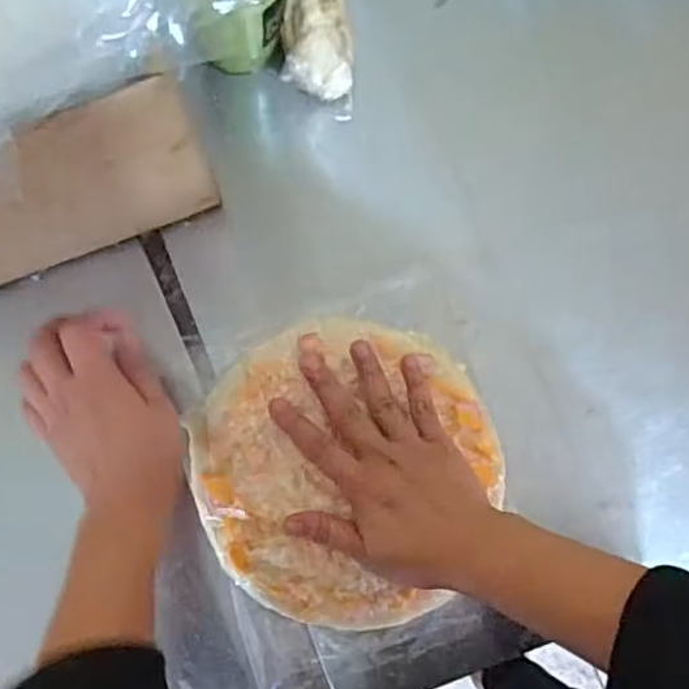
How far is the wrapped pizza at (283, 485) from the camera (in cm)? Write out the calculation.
Edges: (189, 475), (506, 475)
True size ≈ 20.3 cm
Apparent size = 506 − 189 = 317 px
Focal length ≈ 740 px
Depth = focal length × true size / apparent size = 740 × 20.3 / 317 = 47.4 cm
